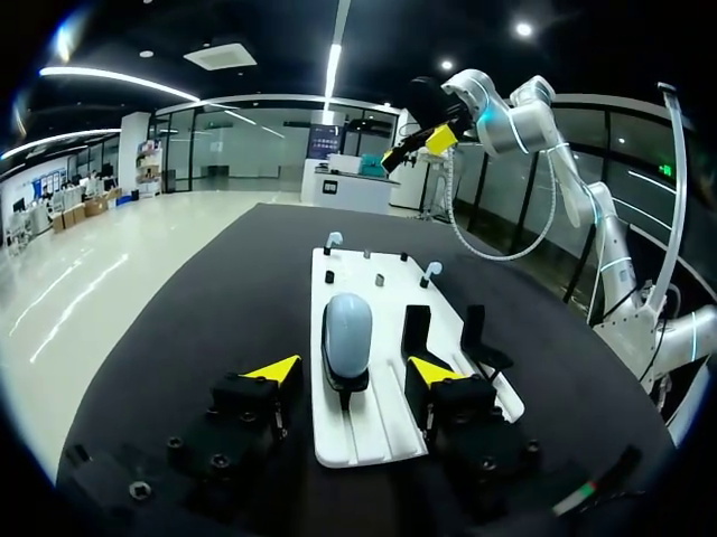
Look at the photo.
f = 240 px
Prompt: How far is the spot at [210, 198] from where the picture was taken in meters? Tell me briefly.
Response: Estimated at 3.64 m.

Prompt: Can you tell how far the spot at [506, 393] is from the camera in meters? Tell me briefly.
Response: Roughly 0.15 m.

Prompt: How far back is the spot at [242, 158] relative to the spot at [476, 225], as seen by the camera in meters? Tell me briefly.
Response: About 0.70 m.

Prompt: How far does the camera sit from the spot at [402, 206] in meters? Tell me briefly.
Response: Approximately 4.59 m.

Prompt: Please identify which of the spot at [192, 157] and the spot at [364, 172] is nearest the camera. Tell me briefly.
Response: It looks like the spot at [364, 172] is nearer.

